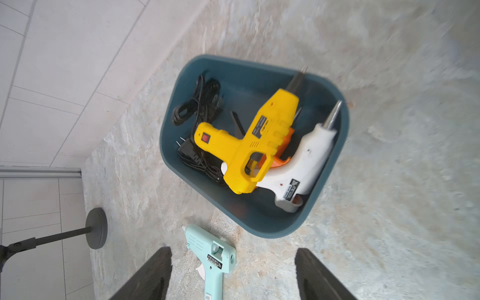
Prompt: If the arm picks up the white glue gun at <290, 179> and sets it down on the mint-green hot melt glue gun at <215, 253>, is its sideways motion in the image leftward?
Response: yes

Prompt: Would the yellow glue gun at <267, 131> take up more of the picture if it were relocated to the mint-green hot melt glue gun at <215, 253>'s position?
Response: no

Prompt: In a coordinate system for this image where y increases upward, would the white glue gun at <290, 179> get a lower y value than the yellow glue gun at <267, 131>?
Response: yes

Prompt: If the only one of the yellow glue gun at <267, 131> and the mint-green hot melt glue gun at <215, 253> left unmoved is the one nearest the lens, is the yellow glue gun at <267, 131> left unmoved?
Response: yes

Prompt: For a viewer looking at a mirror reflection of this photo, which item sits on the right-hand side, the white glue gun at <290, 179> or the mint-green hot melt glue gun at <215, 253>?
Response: the mint-green hot melt glue gun

